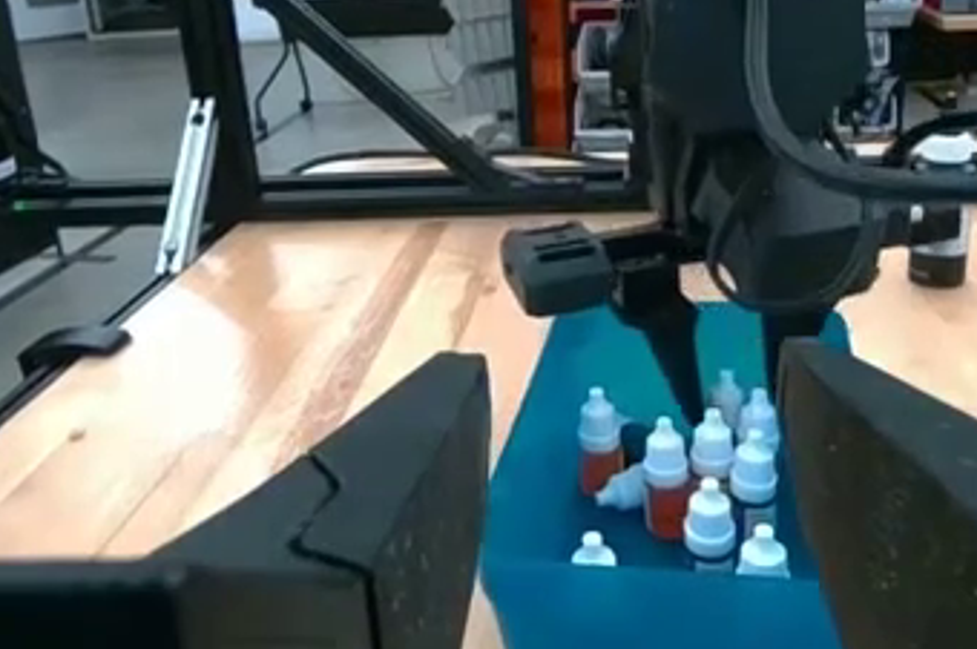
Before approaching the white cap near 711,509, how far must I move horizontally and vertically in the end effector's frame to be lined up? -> 4.8 cm right, 17.2 cm down
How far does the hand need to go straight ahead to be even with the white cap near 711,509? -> 19.3 cm
